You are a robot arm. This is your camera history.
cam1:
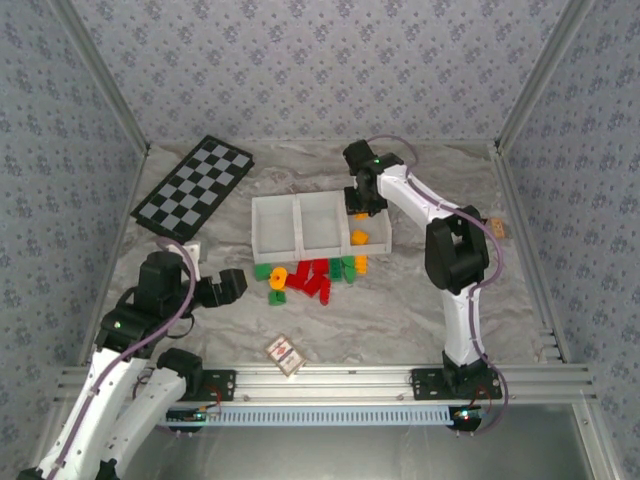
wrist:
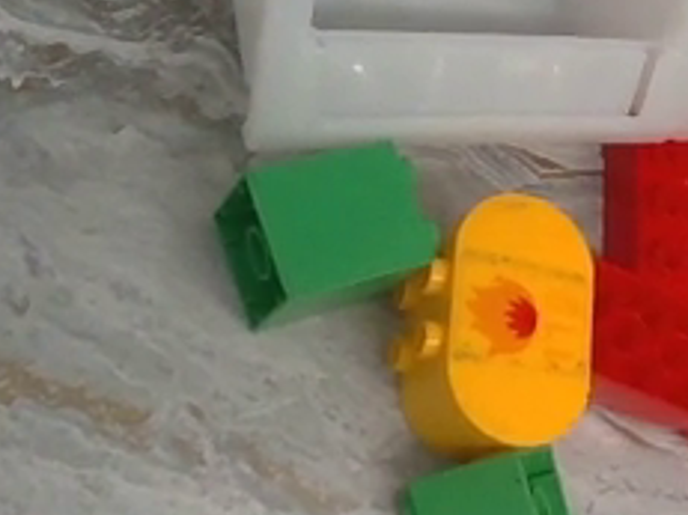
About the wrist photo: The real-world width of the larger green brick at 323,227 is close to three centimetres.
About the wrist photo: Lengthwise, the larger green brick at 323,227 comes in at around five centimetres.
